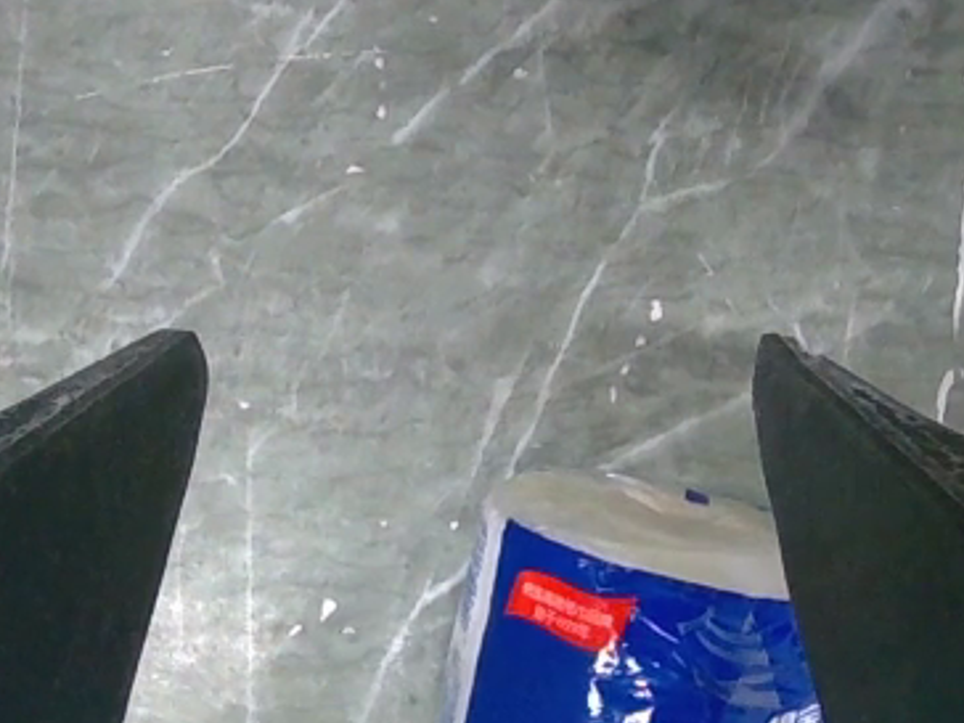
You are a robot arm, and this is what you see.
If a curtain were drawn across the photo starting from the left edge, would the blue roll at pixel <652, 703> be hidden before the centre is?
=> No.
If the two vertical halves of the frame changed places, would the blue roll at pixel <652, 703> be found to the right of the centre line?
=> No.
